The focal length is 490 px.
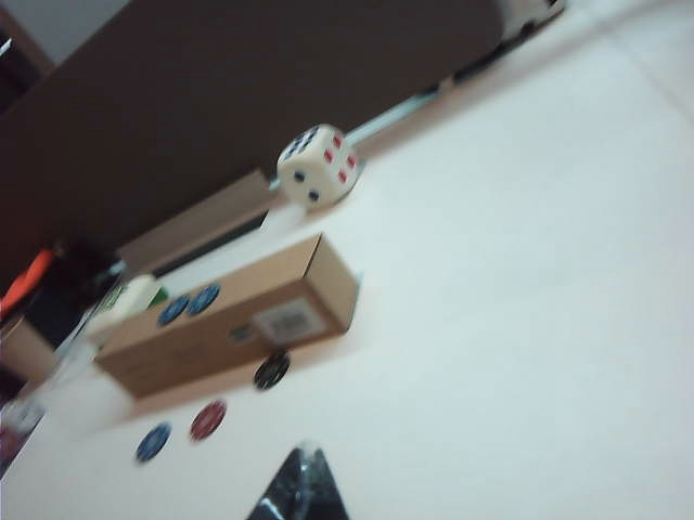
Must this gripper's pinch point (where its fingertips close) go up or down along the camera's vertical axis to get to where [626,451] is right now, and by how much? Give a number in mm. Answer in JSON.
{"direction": "down", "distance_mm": 54}

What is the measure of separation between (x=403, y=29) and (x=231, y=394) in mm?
531

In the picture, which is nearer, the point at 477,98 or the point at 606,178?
the point at 606,178

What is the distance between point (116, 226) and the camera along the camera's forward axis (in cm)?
98.9

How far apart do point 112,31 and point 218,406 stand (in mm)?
603

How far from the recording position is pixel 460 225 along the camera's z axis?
454mm

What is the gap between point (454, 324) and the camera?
36.1 cm

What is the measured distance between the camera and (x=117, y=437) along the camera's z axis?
20.39 inches

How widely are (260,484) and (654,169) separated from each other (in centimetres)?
36.6

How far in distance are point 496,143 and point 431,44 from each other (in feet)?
0.795

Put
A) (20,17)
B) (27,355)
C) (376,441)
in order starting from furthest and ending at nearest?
1. (20,17)
2. (27,355)
3. (376,441)

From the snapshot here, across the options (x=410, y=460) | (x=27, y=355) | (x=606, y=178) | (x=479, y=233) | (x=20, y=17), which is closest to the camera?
(x=410, y=460)

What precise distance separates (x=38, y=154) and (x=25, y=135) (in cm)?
3.7

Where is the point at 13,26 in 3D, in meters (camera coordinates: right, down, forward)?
(-1.306, -0.893, 1.884)

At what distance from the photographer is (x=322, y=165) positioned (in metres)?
0.629

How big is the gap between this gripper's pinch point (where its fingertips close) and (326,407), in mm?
286

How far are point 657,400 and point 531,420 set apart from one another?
0.062m

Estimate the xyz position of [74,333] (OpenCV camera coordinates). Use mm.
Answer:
(-500, 134, 889)

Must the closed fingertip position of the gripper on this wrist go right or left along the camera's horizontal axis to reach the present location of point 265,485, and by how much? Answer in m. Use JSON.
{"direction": "left", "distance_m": 0.053}

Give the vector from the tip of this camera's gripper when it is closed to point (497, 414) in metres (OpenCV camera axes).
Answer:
(0.092, 0.053, 0.191)

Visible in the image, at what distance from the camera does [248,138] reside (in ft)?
2.712

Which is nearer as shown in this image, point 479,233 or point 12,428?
point 479,233

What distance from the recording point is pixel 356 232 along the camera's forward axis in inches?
22.14

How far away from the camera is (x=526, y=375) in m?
0.295

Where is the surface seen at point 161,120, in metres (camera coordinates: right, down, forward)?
(-0.320, -0.229, 0.824)

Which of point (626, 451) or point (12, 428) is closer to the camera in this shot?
point (626, 451)

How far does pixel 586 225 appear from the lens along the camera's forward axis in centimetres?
36.1
